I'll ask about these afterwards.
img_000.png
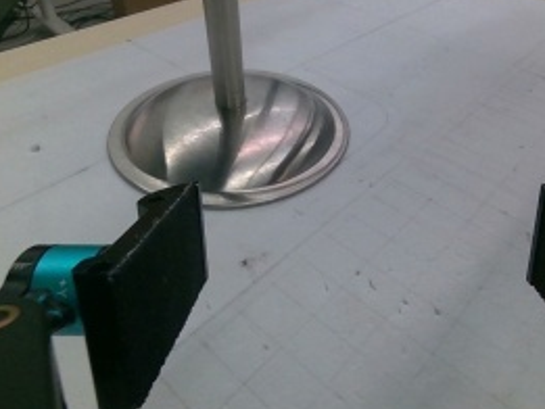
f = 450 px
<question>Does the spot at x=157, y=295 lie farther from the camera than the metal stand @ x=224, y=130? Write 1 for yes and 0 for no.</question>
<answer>0</answer>
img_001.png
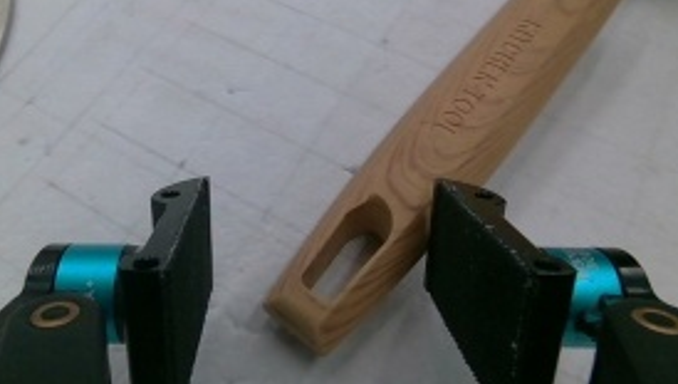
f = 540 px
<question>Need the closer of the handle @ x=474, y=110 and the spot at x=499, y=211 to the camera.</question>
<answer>spot at x=499, y=211</answer>
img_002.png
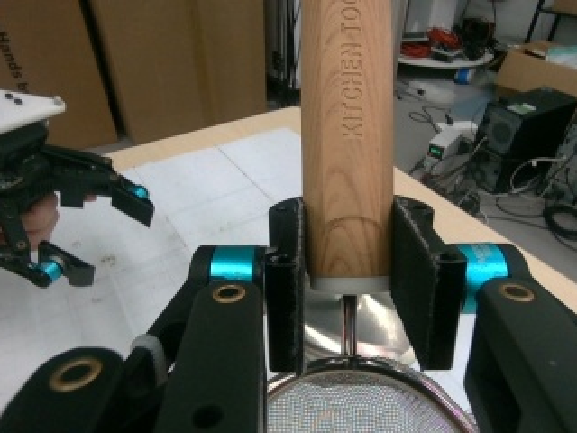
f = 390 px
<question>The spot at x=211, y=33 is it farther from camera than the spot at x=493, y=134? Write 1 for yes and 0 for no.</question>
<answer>1</answer>
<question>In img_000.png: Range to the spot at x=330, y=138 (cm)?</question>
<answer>28</answer>
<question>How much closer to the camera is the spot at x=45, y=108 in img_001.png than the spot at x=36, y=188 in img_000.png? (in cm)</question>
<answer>13</answer>
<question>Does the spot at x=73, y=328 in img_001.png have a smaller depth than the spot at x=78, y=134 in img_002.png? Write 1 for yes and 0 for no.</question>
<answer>1</answer>
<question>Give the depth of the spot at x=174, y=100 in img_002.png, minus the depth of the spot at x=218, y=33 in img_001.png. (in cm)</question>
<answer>174</answer>
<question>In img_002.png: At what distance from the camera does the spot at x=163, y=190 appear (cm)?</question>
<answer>54</answer>
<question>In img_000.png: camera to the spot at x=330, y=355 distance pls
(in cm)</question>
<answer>18</answer>
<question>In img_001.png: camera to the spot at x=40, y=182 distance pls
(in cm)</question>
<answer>12</answer>
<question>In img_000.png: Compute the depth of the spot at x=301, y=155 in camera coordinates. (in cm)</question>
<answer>27</answer>
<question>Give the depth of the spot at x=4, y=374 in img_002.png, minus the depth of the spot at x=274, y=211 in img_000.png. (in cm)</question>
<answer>9</answer>
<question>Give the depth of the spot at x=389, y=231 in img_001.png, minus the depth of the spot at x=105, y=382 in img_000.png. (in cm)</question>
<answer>2</answer>
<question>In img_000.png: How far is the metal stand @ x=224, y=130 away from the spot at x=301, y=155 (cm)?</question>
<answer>5</answer>
